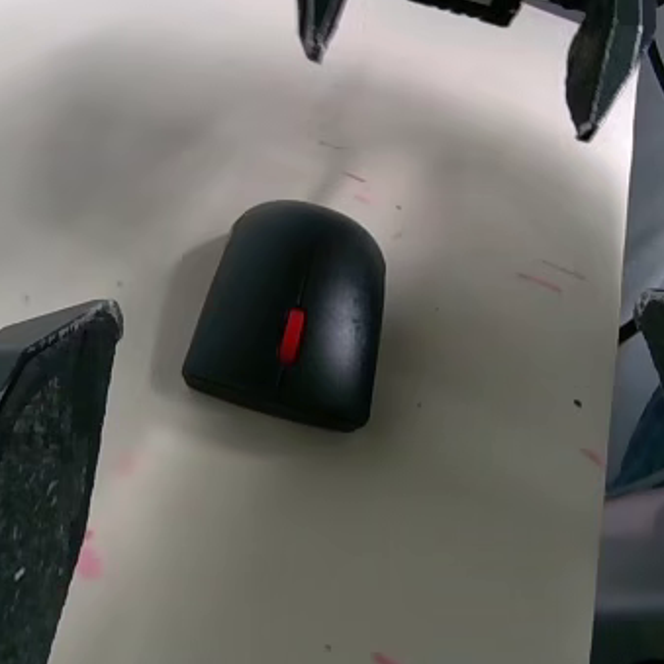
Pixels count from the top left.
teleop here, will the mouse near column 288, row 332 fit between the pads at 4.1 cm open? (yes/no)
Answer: no
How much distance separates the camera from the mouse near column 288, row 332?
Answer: around 8.8 in
